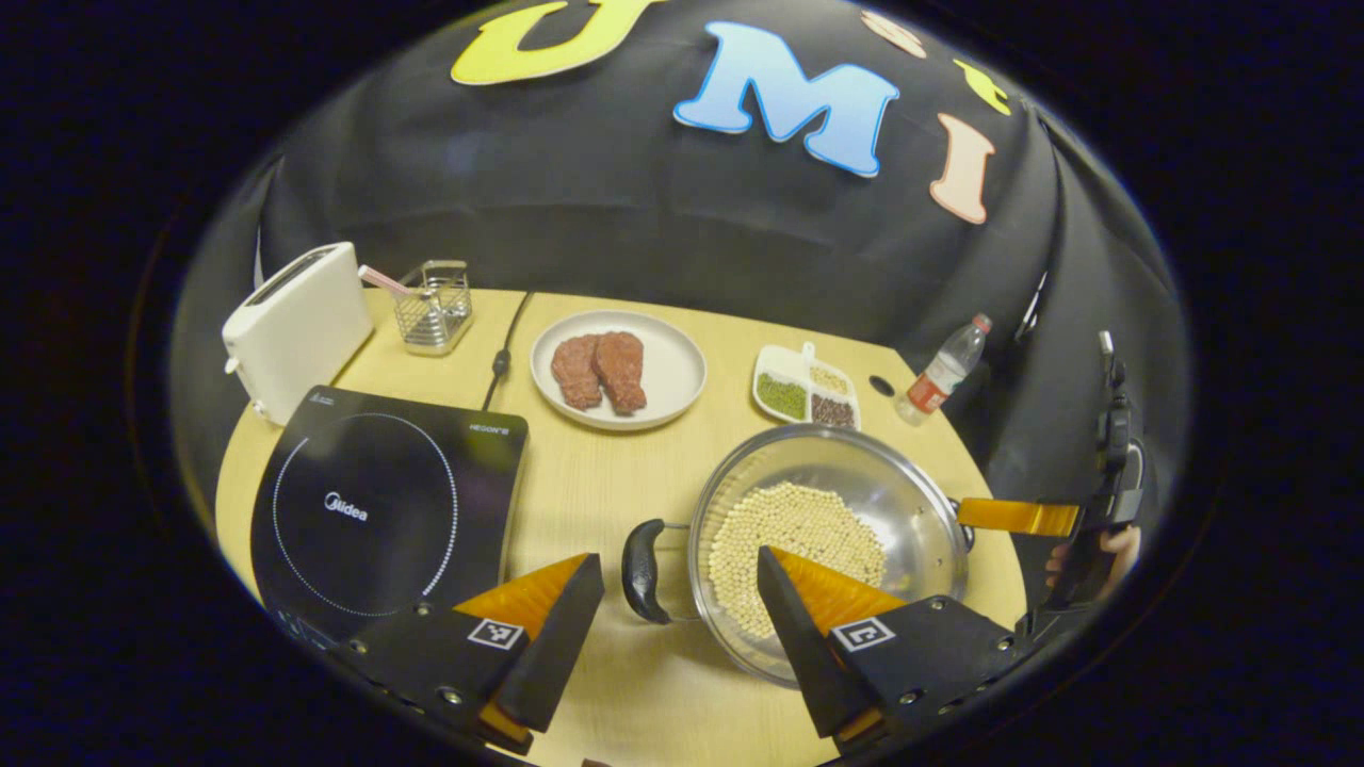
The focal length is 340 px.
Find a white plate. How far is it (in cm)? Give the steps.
Position in the image: (675, 363)
Edges: (531, 370), (705, 370)
Apparent size = 705 - 531 = 174 px
True size ≈ 21.3 cm
Depth = focal length · true size / apparent size = 340 · 21.3 / 174 = 41.6 cm
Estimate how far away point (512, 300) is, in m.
0.52
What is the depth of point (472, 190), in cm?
37.9
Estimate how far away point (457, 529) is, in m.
0.19
